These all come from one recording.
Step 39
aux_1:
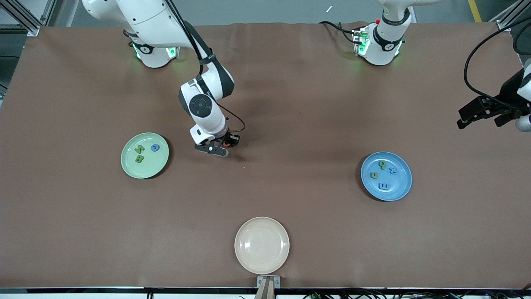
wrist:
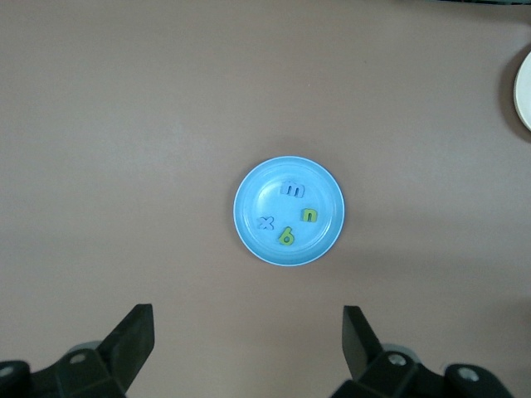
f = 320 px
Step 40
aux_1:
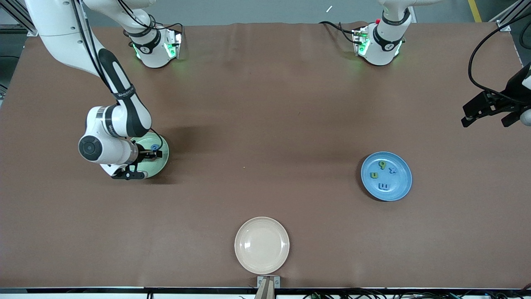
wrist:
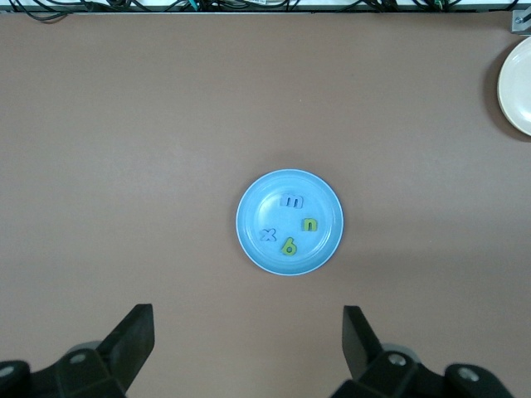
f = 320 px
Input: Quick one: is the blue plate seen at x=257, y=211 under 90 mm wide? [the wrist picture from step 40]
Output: No.
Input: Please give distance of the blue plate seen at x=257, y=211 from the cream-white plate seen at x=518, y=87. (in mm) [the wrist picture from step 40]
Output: 548 mm.
